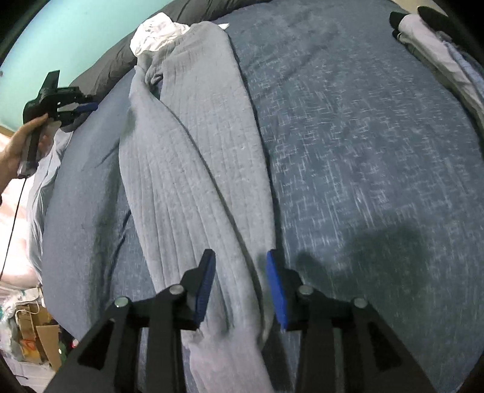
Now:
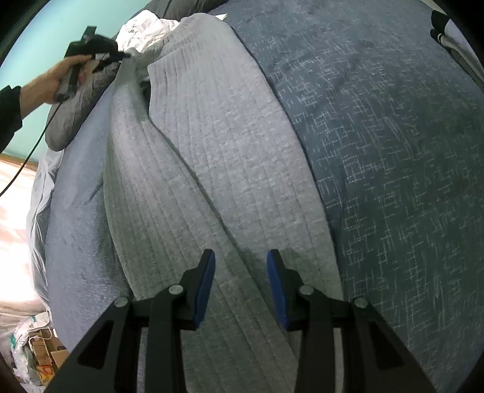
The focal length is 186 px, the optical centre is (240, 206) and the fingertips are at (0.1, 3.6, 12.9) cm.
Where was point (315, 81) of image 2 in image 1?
[272, 74]
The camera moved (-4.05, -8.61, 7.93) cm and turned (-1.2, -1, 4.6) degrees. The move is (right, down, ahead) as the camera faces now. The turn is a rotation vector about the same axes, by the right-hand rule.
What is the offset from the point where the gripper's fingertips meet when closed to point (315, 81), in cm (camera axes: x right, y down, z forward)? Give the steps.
In image 1: (272, 74)
Lens distortion: too large to triangulate
Depth by eye ≈ 15.3 cm
Right of the camera ≈ 8.0 cm
Down from the camera ≈ -13.4 cm
Offset = (right, down, depth) - fingertips = (8.0, -13.4, 15.3) - (0.1, 3.6, 12.9) = (7.9, -17.0, 2.4) cm
Between the fingers? no
